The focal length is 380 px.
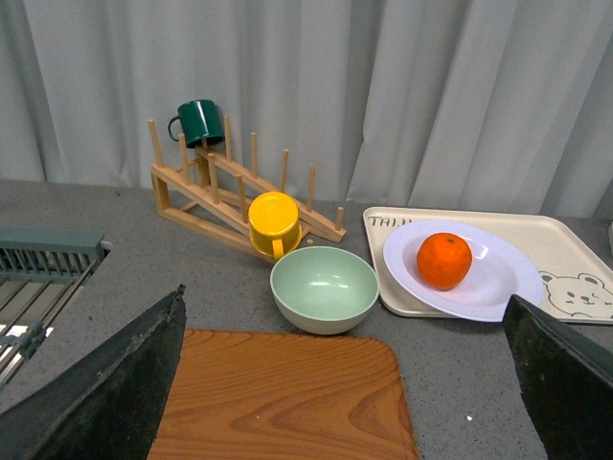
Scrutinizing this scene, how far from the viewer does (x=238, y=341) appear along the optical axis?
44.9cm

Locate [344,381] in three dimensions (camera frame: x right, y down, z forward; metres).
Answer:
(0.041, 0.157, 0.412)

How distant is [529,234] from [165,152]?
705 mm

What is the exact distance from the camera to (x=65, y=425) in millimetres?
58

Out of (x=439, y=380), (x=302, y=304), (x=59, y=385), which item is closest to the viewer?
(x=59, y=385)

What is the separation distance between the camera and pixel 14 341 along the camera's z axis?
18.54 inches

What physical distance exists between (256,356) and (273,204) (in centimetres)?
19.9

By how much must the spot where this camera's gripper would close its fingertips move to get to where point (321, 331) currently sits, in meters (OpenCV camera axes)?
(0.008, 0.092, 0.344)

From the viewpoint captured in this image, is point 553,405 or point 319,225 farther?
point 319,225

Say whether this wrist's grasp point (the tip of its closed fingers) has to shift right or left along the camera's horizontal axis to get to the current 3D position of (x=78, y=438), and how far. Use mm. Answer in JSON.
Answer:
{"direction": "left", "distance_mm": 47}

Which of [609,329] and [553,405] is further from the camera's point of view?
[609,329]

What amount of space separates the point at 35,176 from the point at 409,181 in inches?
29.66

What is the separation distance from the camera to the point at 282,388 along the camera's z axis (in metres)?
0.400

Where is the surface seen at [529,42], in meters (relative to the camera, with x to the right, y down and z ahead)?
(0.352, -0.305, 0.598)

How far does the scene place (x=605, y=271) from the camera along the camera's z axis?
0.620 metres

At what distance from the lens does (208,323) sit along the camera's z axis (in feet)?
1.584

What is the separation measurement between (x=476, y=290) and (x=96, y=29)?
0.734 metres

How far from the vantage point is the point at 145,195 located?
29.62 inches

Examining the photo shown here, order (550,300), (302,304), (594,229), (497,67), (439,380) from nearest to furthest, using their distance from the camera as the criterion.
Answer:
(439,380) → (302,304) → (550,300) → (497,67) → (594,229)

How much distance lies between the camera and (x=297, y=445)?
0.353 meters

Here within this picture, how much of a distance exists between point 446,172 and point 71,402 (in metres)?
0.736

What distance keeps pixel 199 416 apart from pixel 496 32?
26.03 inches

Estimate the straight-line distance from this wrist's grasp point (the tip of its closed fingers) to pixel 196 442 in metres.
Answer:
0.322

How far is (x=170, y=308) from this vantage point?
89mm

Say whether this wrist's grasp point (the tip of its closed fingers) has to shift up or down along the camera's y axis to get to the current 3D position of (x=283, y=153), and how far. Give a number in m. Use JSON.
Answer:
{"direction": "up", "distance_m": 0.157}

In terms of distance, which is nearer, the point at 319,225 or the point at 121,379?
the point at 121,379

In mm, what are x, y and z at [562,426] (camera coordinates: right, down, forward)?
(54, 40, 79)
